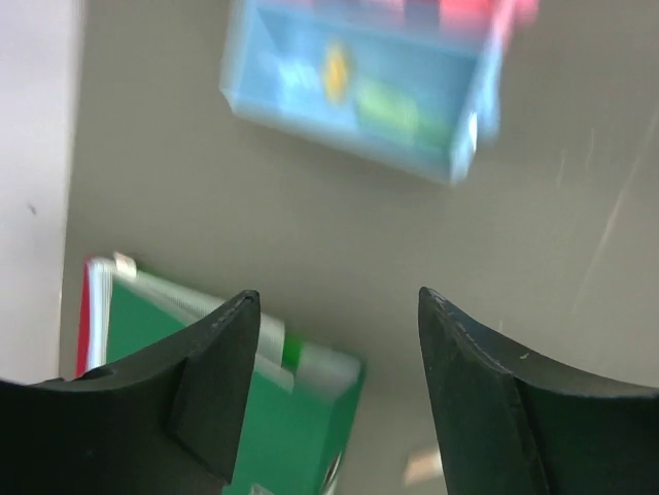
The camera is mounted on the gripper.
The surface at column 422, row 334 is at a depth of 143 millimeters.
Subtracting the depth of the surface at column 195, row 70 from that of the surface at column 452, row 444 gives -259 millimeters.
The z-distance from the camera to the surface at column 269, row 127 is 346 millimeters.
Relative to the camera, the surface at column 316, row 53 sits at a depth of 313 millimeters.
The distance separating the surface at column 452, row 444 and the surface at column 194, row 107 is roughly 361 millimeters.
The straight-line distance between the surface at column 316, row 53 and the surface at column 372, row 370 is 268 millimeters.
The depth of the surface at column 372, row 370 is 355 millimeters.
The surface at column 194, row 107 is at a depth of 371 millimeters.
